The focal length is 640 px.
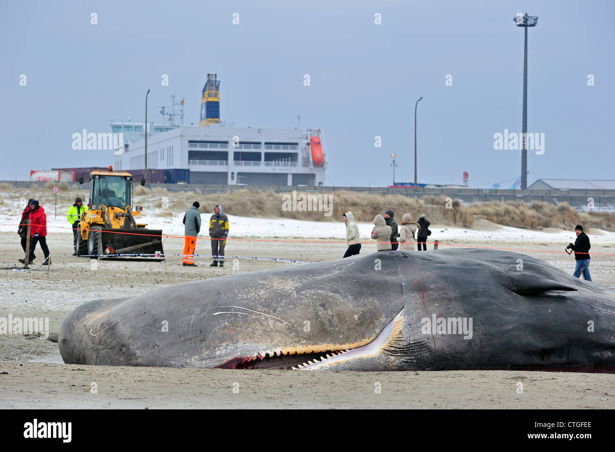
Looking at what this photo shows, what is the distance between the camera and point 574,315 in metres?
5.12

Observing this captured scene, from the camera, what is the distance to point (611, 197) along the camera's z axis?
160 feet

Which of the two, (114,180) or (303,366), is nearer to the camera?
(303,366)

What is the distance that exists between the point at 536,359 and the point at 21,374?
4.04 metres

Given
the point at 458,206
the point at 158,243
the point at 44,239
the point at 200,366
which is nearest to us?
the point at 200,366

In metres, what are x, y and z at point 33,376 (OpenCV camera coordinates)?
(-2.08, 1.14, 4.86)

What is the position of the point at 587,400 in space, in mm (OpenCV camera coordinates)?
(1838, 1145, 4199)

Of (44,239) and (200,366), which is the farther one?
(44,239)

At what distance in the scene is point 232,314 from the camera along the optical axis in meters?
4.95

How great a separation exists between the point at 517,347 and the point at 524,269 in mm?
748

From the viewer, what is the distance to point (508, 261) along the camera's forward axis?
5.61m

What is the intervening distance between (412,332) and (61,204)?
34.3m

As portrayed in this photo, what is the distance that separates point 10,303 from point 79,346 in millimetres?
5028

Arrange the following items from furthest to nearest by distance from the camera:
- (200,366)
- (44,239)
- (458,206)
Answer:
(458,206), (44,239), (200,366)

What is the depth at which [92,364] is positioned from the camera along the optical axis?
5.31m

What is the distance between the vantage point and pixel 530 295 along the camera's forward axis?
5.21m

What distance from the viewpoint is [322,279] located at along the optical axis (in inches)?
206

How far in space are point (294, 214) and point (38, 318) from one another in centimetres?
3148

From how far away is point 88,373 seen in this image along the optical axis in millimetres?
4938

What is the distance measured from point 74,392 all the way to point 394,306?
2423 millimetres

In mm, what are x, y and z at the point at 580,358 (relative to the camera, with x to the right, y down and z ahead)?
(2199, 1066, 5152)

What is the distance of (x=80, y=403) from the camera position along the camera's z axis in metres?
3.95
